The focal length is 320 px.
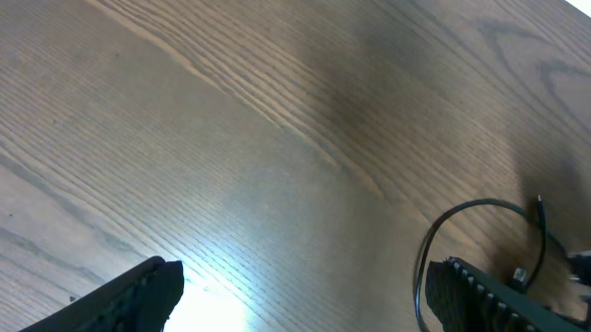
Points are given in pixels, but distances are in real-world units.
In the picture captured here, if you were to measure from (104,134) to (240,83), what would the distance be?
155 millimetres

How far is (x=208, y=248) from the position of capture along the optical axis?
1.141 ft

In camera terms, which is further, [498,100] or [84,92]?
[498,100]

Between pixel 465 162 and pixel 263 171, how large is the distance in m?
0.236

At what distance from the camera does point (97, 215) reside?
1.133 ft

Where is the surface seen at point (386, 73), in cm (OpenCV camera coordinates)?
(10.8, -11.0, 37.8)

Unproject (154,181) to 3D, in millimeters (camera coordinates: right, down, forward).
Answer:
(-150, 16, 352)

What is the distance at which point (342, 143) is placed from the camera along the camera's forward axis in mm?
366

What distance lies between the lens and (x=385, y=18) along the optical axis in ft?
1.261

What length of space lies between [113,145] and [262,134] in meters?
0.159

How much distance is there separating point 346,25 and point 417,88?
0.372 feet

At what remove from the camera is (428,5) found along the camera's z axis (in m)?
0.389

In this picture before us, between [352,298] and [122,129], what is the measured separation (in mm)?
310

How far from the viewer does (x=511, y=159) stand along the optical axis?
1.233 ft

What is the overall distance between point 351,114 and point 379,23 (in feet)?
0.393

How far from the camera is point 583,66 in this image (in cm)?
39.3

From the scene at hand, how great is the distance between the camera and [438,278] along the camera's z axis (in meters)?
0.100

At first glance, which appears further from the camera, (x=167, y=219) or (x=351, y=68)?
(x=351, y=68)

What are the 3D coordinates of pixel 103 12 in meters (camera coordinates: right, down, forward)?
(-0.215, -0.173, 0.366)

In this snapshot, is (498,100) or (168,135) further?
(498,100)

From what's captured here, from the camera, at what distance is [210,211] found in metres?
0.351
